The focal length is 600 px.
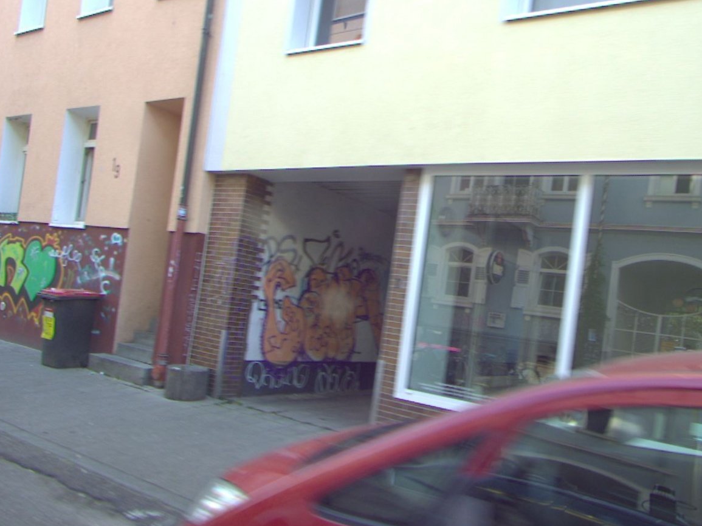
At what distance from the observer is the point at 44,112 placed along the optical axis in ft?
35.1

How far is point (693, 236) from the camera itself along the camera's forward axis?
352 inches

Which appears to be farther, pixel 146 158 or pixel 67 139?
pixel 67 139

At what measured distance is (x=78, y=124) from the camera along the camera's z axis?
34.5ft

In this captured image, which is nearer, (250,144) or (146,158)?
(250,144)

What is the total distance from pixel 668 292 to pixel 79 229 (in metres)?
9.54

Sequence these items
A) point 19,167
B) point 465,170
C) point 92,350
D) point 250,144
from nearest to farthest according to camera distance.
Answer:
point 465,170 < point 250,144 < point 92,350 < point 19,167

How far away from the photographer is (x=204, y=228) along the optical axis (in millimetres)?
8149

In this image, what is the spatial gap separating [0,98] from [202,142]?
5.80 m

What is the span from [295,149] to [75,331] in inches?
160

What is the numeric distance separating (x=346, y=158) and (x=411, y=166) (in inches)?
32.9

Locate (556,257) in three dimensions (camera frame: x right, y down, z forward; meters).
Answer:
(3.42, -0.09, 9.74)

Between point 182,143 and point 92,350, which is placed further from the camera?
point 92,350

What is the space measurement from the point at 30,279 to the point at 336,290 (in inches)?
200

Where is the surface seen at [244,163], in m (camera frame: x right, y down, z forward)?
(-1.29, -1.16, 7.66)

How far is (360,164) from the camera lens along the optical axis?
6618mm

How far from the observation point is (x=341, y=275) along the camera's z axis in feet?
31.3

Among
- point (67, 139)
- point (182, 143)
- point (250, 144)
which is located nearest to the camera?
point (250, 144)

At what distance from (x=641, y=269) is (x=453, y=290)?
493 cm

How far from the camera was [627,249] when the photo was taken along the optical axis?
10.2 metres

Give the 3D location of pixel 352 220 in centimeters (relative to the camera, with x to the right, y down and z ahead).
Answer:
(4, -64, 967)

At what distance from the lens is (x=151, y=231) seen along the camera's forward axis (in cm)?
927

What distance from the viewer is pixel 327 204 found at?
30.0 ft
